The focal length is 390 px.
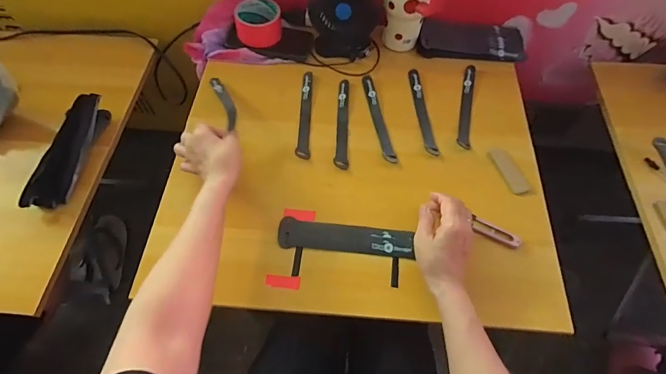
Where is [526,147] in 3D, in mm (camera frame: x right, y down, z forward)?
(329, -68, 659)

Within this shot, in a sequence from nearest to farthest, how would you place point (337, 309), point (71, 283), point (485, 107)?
point (337, 309), point (485, 107), point (71, 283)

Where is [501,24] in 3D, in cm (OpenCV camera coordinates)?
(34.9, -33.9, 80.3)

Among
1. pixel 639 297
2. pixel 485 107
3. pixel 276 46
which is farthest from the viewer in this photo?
pixel 639 297

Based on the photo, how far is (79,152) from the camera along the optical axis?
67.6 cm

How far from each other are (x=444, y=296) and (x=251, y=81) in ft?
1.678

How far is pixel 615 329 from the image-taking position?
3.361 ft

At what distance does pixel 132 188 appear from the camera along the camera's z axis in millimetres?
1200

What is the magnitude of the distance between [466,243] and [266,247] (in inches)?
10.92

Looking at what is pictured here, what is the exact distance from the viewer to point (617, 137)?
2.325 feet

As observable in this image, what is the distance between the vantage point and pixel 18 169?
0.754 m

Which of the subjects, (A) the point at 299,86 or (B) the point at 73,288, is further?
(B) the point at 73,288

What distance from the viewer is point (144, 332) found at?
37.8cm

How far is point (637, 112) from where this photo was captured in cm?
72.5

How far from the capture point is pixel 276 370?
0.536m

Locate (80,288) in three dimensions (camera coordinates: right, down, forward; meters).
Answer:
(-0.710, 0.287, 1.089)

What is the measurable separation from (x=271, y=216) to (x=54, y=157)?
0.401 metres

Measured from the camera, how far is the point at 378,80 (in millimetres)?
729

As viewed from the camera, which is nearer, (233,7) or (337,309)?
(337,309)

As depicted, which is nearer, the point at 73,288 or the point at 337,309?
the point at 337,309

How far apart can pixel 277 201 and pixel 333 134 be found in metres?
0.160

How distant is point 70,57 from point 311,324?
2.436ft

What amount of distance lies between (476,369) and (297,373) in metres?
0.239
